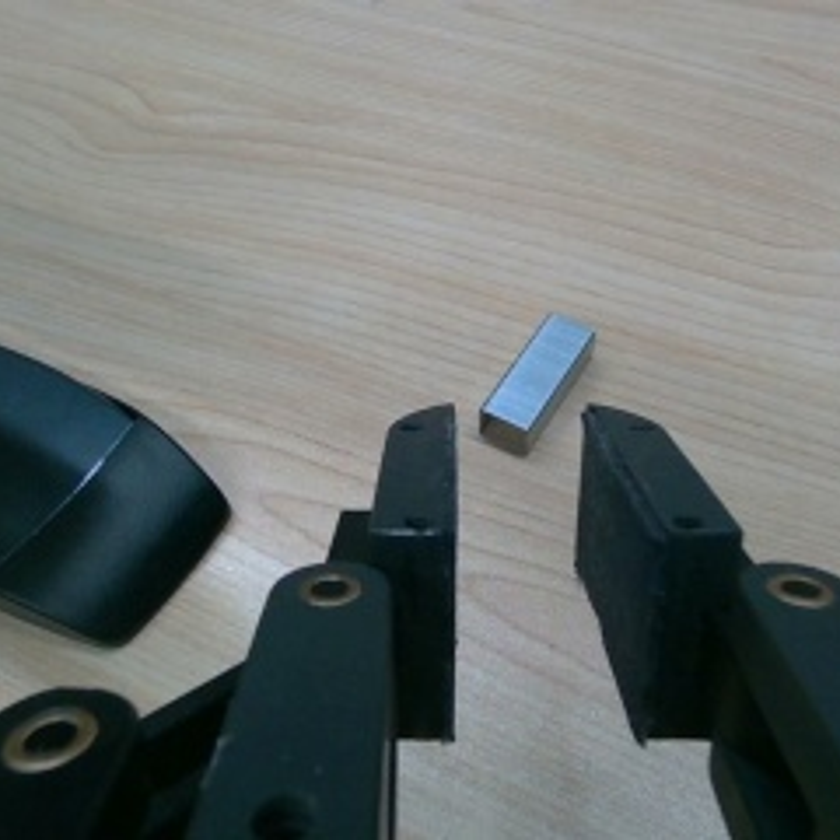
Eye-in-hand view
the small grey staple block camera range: 178 mm.
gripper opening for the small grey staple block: 14 mm.
